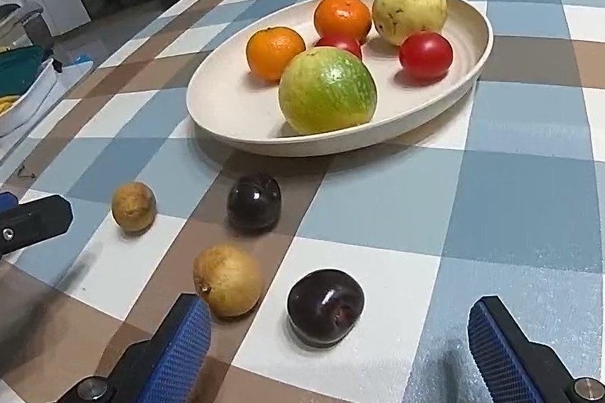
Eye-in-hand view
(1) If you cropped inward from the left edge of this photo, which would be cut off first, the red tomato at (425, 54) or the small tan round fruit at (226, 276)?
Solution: the small tan round fruit
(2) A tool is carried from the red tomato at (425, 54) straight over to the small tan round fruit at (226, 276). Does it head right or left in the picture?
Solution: left
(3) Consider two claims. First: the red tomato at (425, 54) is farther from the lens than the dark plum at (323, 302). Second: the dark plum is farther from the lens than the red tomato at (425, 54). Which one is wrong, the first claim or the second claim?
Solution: the second claim
